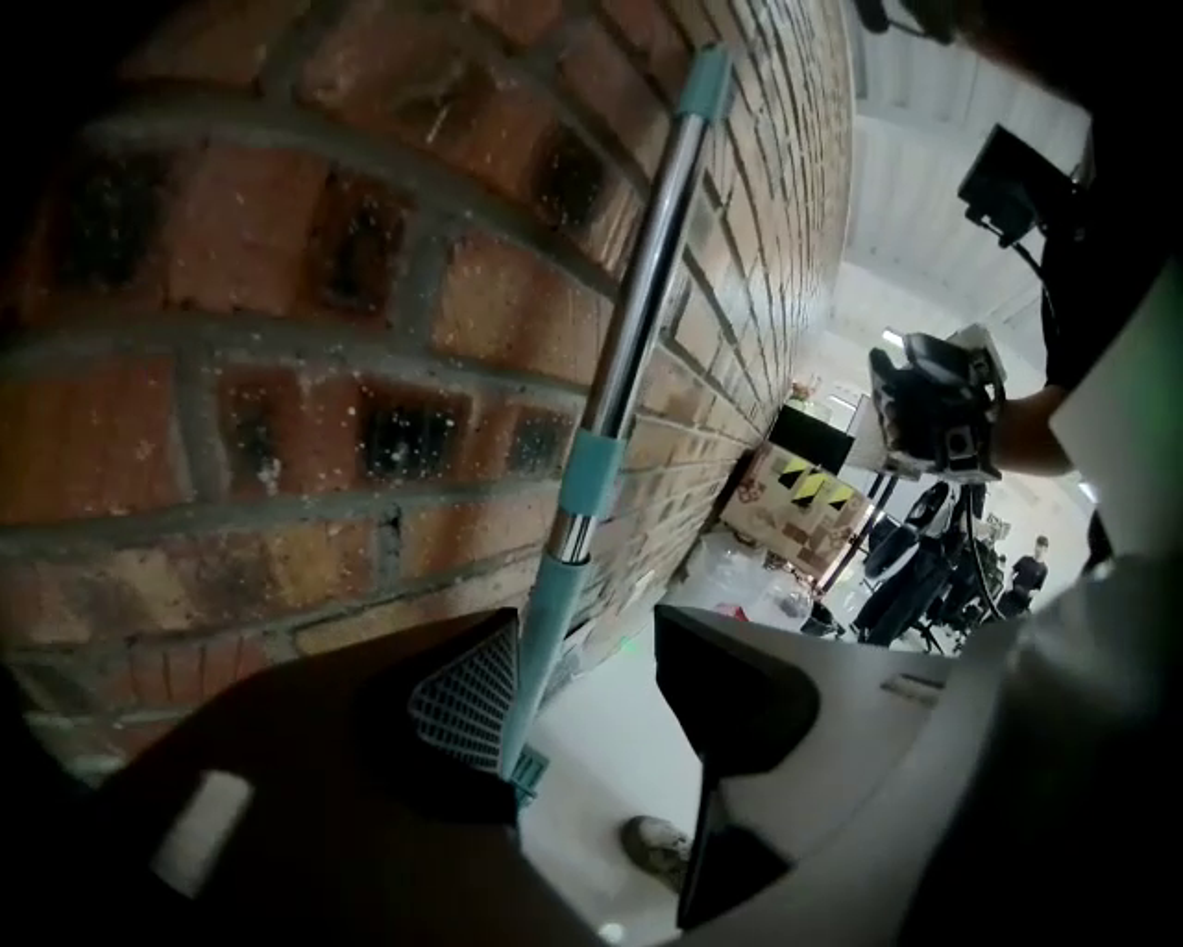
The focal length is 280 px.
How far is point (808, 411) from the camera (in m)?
1.447
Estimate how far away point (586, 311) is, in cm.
13.6
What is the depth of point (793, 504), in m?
0.778
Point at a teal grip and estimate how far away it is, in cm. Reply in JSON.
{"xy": [588, 478], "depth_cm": 13.0}
